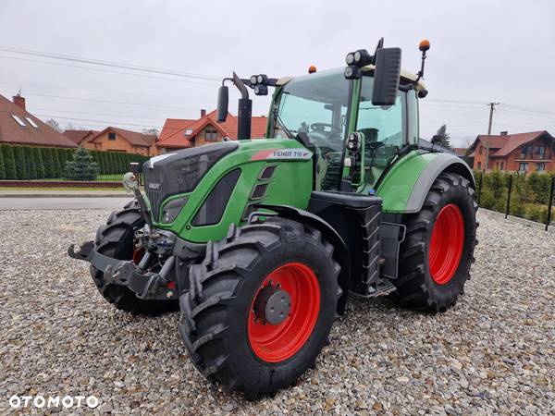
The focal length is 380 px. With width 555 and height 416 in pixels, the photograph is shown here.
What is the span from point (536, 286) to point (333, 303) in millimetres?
3664

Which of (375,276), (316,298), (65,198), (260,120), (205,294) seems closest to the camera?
(205,294)

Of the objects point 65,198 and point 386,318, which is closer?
point 386,318

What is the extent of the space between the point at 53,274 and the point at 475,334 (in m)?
4.98

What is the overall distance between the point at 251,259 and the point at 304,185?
3.87 ft

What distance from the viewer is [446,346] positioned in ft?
10.6

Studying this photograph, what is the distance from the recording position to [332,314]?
8.91ft

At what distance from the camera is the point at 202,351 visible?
222 centimetres

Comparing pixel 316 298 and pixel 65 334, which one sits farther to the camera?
pixel 65 334

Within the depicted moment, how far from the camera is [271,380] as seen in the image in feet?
8.02

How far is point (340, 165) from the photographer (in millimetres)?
3465

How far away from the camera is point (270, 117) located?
4.04 m

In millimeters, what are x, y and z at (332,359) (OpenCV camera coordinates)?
(425, 1167, 2969)

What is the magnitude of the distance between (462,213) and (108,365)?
12.1ft

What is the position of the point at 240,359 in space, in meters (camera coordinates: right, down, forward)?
(-0.22, 0.89, 2.27)

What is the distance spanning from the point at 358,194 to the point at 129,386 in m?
2.27

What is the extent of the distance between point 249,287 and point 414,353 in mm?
1680

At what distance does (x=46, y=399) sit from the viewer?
2445 mm

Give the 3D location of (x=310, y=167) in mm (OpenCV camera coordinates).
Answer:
(285, -349, 3340)

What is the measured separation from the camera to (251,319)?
99.0 inches

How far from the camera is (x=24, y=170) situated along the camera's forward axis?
69.5ft

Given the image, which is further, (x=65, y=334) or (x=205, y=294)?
(x=65, y=334)

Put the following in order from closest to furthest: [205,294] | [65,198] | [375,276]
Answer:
[205,294] < [375,276] < [65,198]
